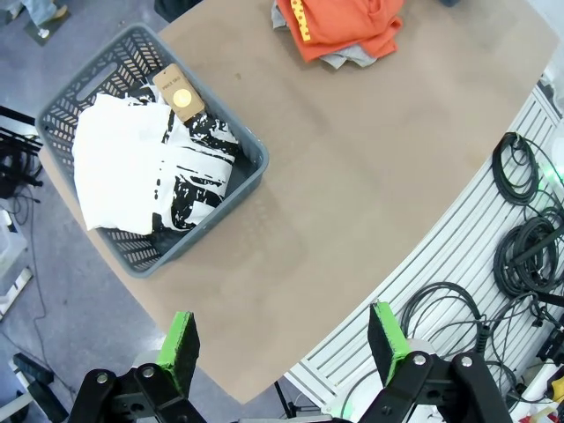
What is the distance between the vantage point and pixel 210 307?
0.472 meters

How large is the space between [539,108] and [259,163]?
861 mm

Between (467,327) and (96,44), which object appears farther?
(96,44)

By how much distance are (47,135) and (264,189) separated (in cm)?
34.8

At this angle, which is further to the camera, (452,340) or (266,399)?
(266,399)

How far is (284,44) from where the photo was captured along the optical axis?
1.668ft

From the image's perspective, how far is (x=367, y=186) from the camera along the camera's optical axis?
1.619ft

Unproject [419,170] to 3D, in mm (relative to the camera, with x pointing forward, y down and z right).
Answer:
(498, -70, 232)

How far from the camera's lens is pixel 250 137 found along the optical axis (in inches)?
14.39

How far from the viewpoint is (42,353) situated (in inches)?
50.26

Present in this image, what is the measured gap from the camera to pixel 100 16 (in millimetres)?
1438

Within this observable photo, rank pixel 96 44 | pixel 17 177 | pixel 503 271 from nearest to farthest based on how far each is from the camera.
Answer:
pixel 503 271 → pixel 17 177 → pixel 96 44

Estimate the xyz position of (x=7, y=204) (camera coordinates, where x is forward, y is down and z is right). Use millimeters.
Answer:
(1336, -42, -1559)

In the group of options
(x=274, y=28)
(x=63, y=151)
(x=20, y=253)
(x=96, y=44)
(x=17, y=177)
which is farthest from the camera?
(x=96, y=44)

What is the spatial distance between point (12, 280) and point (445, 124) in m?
2.046

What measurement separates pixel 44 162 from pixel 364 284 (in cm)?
62.1

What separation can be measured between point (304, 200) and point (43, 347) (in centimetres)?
172.5

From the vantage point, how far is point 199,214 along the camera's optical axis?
40.8 centimetres

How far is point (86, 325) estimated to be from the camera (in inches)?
51.38

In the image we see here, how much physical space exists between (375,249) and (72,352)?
1610mm

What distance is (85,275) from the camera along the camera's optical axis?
52.22 inches

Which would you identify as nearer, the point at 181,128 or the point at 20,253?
the point at 181,128

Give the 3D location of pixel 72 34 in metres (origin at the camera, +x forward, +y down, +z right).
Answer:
(1.429, -1.082, -1.269)
